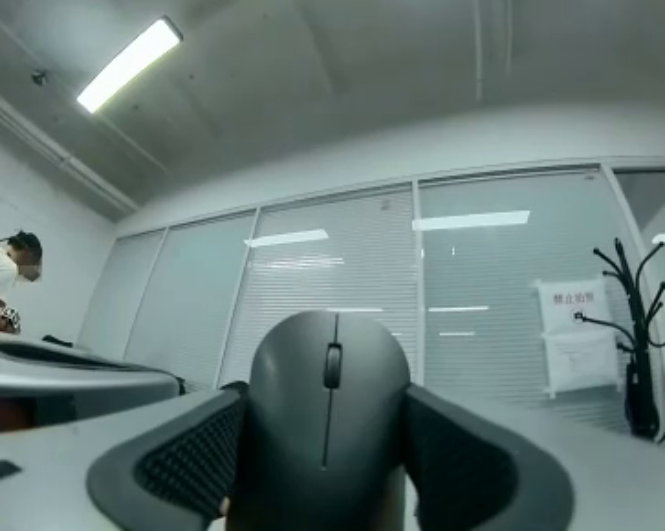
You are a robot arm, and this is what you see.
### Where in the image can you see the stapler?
Not in this picture.

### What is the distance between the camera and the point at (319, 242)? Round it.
Around 152 centimetres.

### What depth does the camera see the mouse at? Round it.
Around 8 centimetres.

